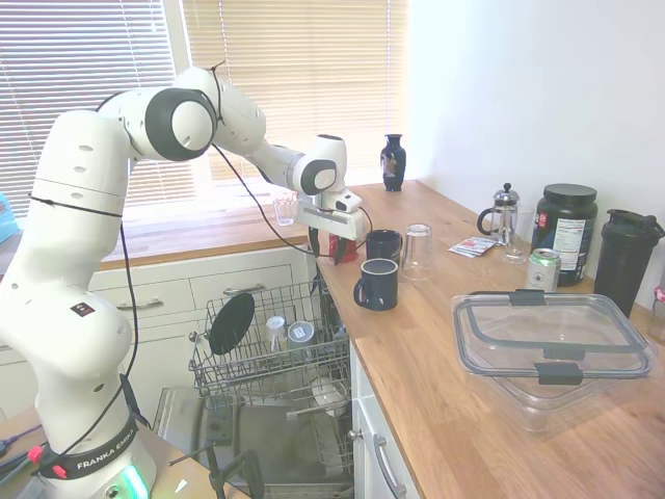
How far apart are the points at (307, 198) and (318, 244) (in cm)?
13.9
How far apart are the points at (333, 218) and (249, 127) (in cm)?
39.2
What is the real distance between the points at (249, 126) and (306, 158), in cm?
21.5
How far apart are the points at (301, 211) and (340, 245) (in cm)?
14.1
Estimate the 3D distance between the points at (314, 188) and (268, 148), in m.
0.147
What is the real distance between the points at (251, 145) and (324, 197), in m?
0.299
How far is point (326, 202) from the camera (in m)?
1.025
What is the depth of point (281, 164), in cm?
95.0
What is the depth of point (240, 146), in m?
0.750
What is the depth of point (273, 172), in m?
0.966
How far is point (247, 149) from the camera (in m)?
0.765
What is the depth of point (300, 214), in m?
1.123
